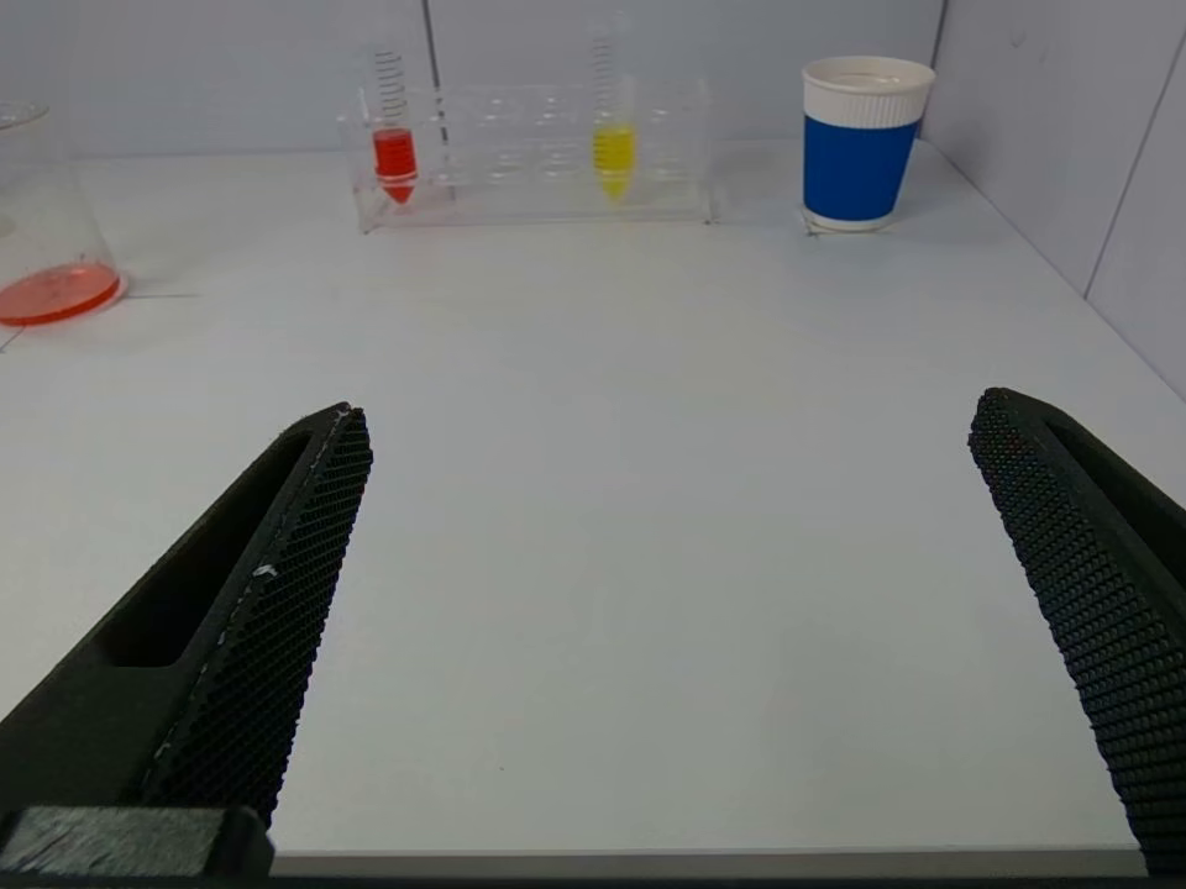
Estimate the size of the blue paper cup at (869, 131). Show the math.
Real size ≈ 11.1 cm
Edges: (869, 57), (869, 230)
Apparent size = 230 - 57 = 173 px
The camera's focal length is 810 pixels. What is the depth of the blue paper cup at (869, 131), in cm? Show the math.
Depth = focal length · real size / apparent size = 810 · 11.1 / 173 = 52.0 cm
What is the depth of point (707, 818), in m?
0.222
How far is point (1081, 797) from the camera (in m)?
0.223
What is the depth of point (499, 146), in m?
0.579
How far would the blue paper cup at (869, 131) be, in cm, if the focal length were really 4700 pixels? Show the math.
Depth = focal length · real size / apparent size = 4700 · 11.1 / 173 = 301.6 cm
